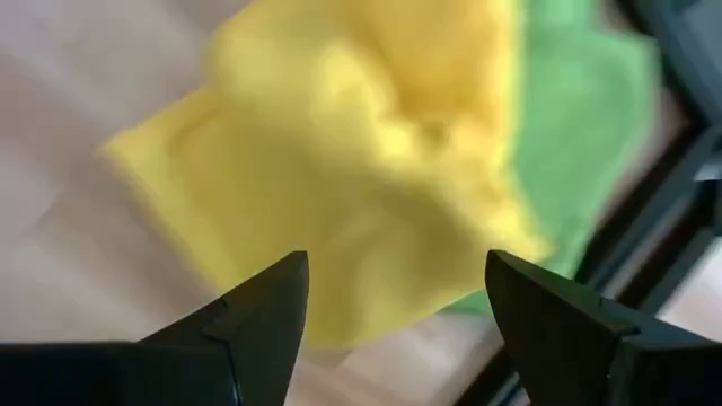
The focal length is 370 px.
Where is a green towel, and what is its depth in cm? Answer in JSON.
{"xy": [590, 69], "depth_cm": 17.8}
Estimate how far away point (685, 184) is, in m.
0.250
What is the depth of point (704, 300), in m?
0.282
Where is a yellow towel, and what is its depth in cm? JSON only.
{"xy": [329, 156], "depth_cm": 15.0}
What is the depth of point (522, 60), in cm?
17.3
